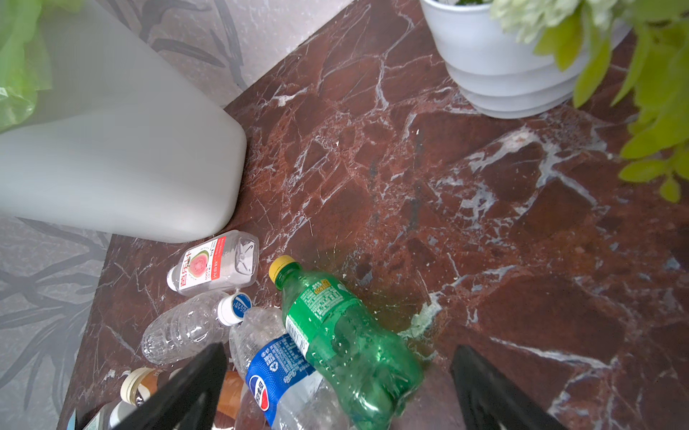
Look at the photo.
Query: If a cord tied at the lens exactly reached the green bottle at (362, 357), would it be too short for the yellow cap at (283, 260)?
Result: Yes.
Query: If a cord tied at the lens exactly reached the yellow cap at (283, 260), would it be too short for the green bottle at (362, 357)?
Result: No.
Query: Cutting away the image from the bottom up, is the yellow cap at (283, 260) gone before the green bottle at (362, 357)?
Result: No.
